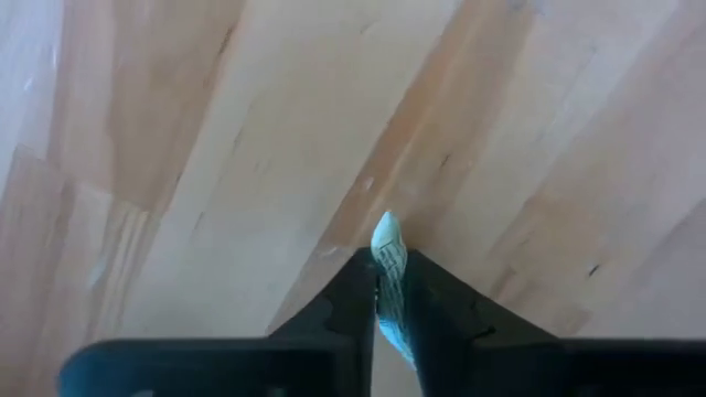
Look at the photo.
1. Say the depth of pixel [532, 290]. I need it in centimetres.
11.0 centimetres
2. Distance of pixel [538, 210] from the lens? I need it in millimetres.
101 millimetres
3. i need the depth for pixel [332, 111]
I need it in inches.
3.6 inches
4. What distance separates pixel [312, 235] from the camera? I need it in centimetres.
10.4 centimetres
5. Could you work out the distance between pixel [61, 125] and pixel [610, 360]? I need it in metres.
0.124 metres
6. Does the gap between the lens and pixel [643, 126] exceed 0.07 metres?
Yes
